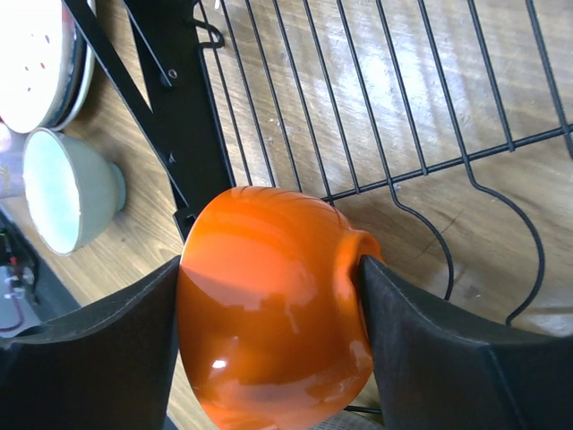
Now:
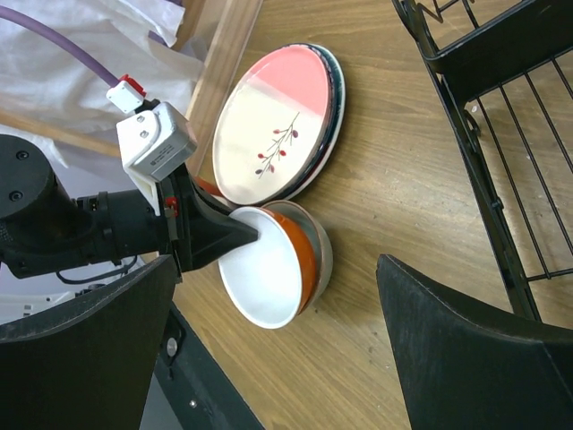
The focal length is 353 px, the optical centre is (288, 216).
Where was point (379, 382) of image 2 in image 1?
hidden
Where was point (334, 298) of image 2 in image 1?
[134, 227]
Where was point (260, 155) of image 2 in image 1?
[26, 68]
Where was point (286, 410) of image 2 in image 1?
hidden
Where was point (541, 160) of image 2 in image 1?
[272, 76]
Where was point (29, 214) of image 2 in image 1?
moved
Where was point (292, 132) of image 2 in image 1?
[44, 36]
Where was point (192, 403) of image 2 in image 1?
hidden
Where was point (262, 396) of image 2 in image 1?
hidden
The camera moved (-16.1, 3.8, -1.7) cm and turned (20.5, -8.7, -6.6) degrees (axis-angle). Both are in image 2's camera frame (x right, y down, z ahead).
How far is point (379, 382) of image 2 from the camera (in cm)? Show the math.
In image 1: hidden, so can't triangulate
Estimated depth ≈ 32.5 cm
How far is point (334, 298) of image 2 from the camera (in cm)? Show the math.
In image 1: (134, 227)
Lens distortion: small
With the camera's turn undone = (134, 227) rotated by (-20.5, 8.7, 6.6) degrees = (179, 340)
Parallax in x = 179 - 334 = -155 px
Pixels from centre = 179 - 288 = -109 px
Depth = (focal length × move right - pixels from centre × move ahead) / parallax = (353 × (-16.1) - (-109) × (-1.7)) / (-155) = (-5683.3 - 185.3) / (-155) = -5868.6 / (-155) = 37.9 cm
